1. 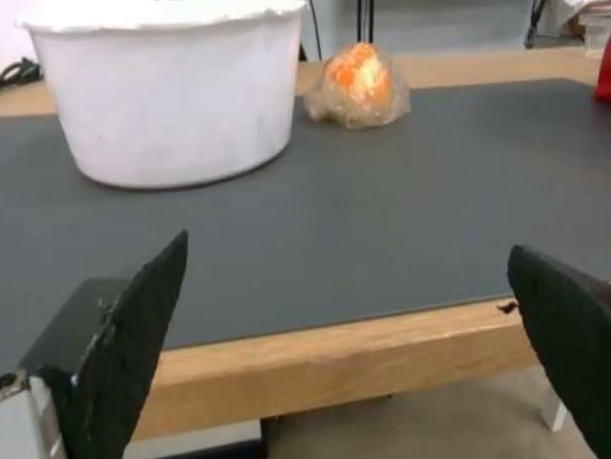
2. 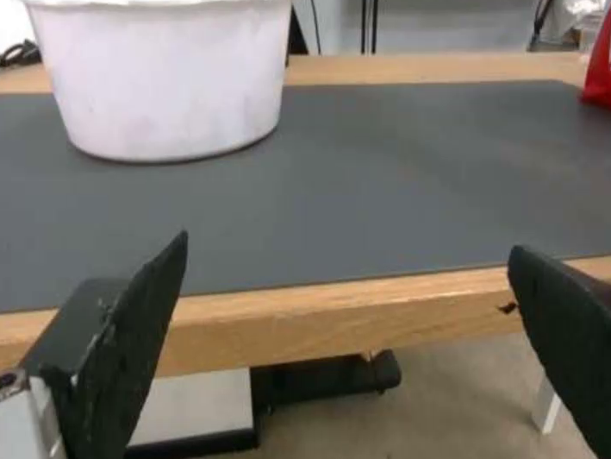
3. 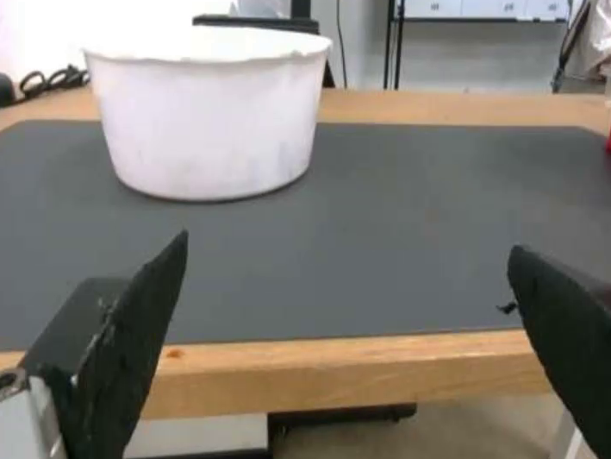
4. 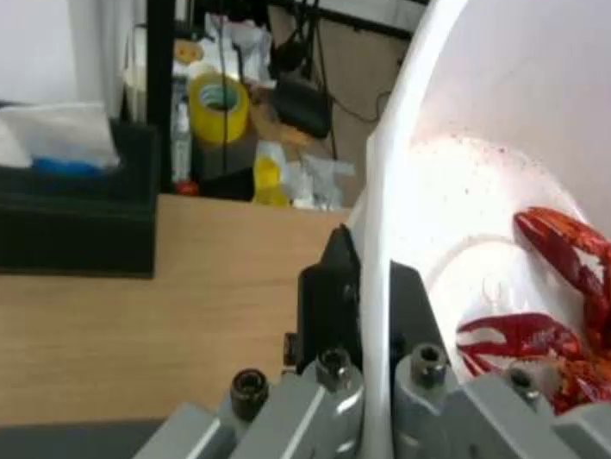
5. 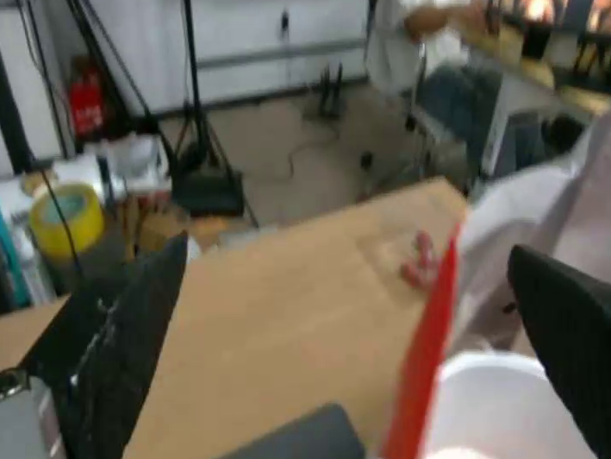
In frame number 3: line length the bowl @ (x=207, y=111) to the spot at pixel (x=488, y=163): 0.314 m
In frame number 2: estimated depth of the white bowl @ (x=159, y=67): 0.307 m
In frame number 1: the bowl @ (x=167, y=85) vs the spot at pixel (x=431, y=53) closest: The bowl @ (x=167, y=85)
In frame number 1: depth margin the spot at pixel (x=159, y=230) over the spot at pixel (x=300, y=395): 0.080 m
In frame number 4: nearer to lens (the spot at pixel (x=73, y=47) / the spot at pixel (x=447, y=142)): The spot at pixel (x=447, y=142)
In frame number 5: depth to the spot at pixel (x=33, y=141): 1.462 m
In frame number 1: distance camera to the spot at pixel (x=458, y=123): 0.445 m
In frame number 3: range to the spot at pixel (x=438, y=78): 2.981 m
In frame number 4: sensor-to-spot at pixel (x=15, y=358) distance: 0.451 m
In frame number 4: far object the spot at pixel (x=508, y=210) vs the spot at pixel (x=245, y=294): The spot at pixel (x=245, y=294)
